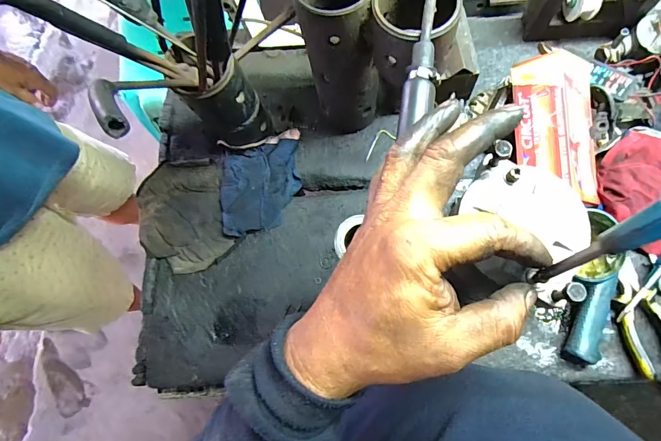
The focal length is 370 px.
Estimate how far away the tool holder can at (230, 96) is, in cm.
49.4
